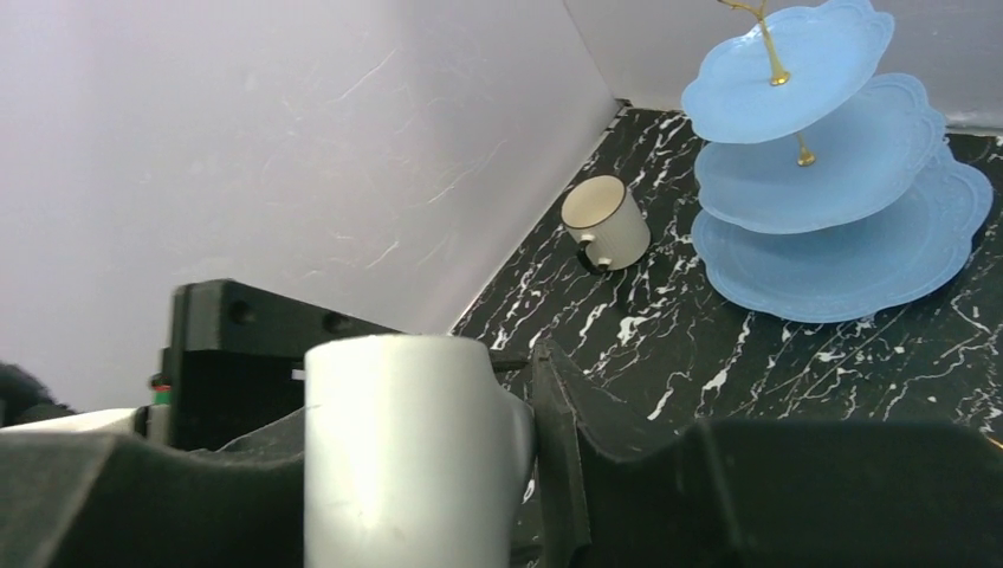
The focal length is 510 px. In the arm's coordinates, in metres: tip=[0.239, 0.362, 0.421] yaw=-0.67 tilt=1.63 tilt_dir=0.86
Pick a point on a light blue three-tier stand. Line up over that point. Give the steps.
Light blue three-tier stand: pixel (830, 201)
Spot straight below the gripper: below the image
Offset right in the image ≈ 0.171 m
Offset up in the image ≈ 0.267 m
Image right, in the arm's axes = (cos(yaw), sin(yaw)) = (cos(-0.67), sin(-0.67)) = (0.784, -0.621)
Image up, in the arm's axes = (-sin(yaw), cos(yaw)) = (0.621, 0.784)
Move = offset right × image right + offset up × image up = 0.171 × (0.784, -0.621) + 0.267 × (0.621, 0.784) = (0.300, 0.103) m
New position = tip + move = (0.239, 0.362) + (0.300, 0.103) = (0.539, 0.465) m
Distance to move = √(0.300² + 0.103²) = 0.317 m
Already lined up (within 0.02 m)? 0.317 ≥ 0.02, so no
